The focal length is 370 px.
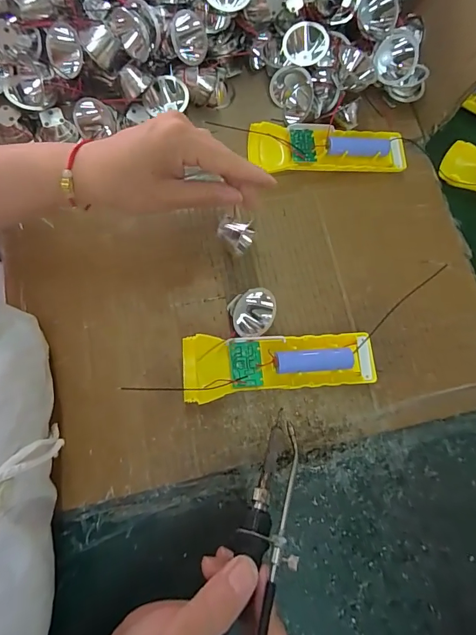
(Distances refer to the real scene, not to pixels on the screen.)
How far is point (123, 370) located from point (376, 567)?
0.247 meters

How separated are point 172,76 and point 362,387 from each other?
33.4 cm

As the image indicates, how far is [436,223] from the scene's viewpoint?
1.192ft

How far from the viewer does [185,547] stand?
1.046 feet

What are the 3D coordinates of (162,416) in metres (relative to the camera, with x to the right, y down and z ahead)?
(-0.063, 0.078, 0.327)

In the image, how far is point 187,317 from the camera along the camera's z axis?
34.2 cm

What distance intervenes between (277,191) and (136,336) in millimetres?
196

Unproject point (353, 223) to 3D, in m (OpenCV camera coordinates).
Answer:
(0.116, -0.097, 0.367)

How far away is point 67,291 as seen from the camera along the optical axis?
0.332 m

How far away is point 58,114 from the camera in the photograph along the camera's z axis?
316 millimetres

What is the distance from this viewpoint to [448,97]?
331 millimetres

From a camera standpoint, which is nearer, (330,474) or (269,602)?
(269,602)

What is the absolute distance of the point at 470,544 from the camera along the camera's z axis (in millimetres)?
322

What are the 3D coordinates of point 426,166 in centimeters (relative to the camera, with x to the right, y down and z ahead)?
(19.5, -15.8, 36.9)

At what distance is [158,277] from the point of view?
0.344 meters

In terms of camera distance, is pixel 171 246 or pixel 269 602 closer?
pixel 269 602

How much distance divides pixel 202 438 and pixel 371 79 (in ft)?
1.147

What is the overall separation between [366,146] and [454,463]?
28.9cm

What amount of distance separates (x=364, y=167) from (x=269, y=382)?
22.7cm

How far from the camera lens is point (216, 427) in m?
0.329

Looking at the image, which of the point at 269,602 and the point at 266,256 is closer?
the point at 269,602
